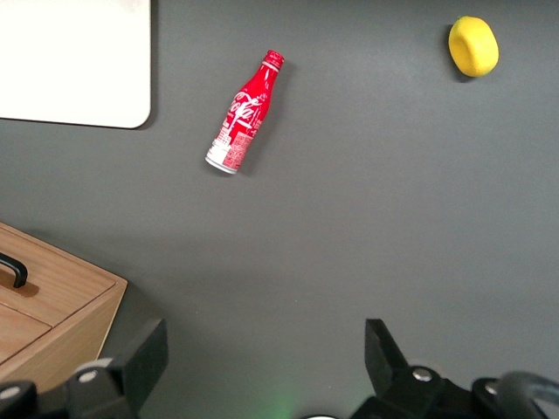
<question>Need depth of the point at (106, 282) from the camera. (Unit: centimeters)</question>
<answer>about 56.1cm</answer>
<question>From the camera, how far is the point at (397, 119)? (Unit: centimeters)</question>
<answer>about 52.4cm</answer>
<question>depth from camera for the point at (456, 168)
(Unit: centimeters)</question>
<answer>about 53.5cm</answer>
<question>The point at (246, 68) — depth? (Unit: centimeters)</question>
<answer>about 52.0cm</answer>
<question>Estimate how far from the lens the point at (388, 276) is. (Unit: centimeters)</question>
<answer>about 57.3cm</answer>
<question>The point at (449, 196) — depth? (Unit: centimeters)</question>
<answer>about 54.3cm</answer>
<question>So how far away from us is the point at (456, 137) in this picture? (Unit: centimeters)</question>
<answer>about 52.6cm</answer>
